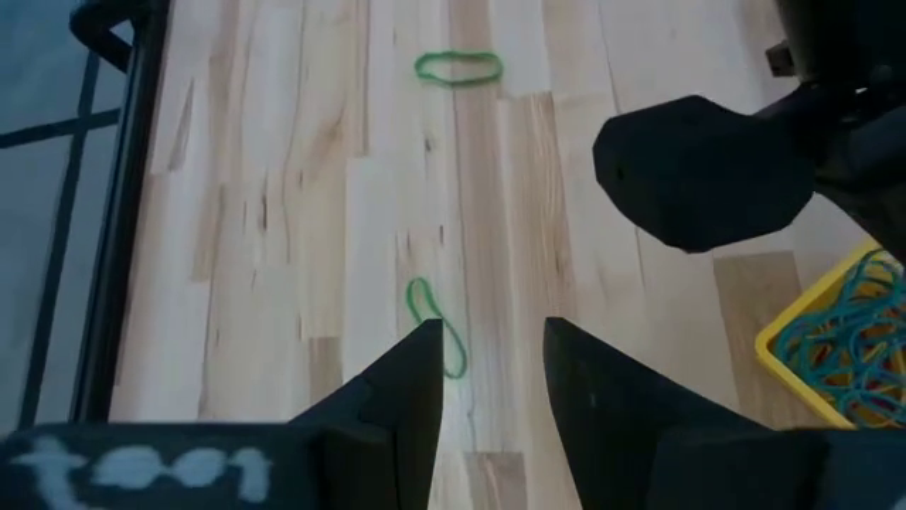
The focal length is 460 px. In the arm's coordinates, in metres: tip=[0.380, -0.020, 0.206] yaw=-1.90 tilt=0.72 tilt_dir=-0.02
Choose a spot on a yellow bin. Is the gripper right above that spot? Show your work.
Yellow bin: pixel (818, 296)
Going straight down, the gripper lands at: (556, 389)
Error right in the picture ≈ 0.140 m
Error up in the picture ≈ 0.042 m
Picture right, in the arm's axes = (cos(yaw), sin(yaw)) = (cos(-1.90), sin(-1.90)) = (-0.323, -0.946)
Picture up, in the arm's axes = (-sin(yaw), cos(yaw)) = (0.946, -0.323)
Move = error right · picture right + error up · picture up = 0.140 · (-0.323, -0.946) + 0.042 · (0.946, -0.323) = (-0.005, -0.146) m
Target = tip + move = (0.380, -0.020) + (-0.005, -0.146) = (0.375, -0.166) m
Distance to move = √((-0.005)² + (-0.146)²) = 0.146 m
Lined up (within 0.02 m)? 0.146 ≥ 0.02, so no
